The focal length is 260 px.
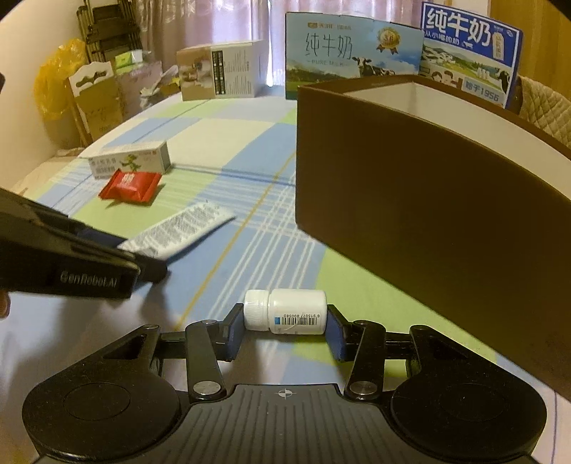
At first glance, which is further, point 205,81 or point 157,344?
point 205,81

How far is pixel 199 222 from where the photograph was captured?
23.1 centimetres

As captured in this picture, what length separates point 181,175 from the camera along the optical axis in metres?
0.30

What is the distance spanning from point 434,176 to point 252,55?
1.710 feet

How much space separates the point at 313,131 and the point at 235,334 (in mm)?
130

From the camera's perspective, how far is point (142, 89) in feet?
3.21

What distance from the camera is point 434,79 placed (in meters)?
0.43

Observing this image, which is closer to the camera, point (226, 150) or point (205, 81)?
point (226, 150)

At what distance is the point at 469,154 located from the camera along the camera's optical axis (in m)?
0.10

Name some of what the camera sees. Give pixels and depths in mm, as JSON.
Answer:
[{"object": "brown box", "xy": [428, 186], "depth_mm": 126}, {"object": "bottle", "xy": [286, 311], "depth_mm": 130}]

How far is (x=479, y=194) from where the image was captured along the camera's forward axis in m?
0.11

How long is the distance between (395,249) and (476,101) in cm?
26.1

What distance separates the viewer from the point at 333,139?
6.05 inches

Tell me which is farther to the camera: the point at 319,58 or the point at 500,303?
the point at 319,58

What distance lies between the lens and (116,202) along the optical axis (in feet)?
0.88

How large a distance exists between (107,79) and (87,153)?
2.938ft

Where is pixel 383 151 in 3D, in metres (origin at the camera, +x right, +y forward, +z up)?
(0.054, 0.135, 0.052)

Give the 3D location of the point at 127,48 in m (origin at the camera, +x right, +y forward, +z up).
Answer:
(-1.102, 1.234, 1.393)
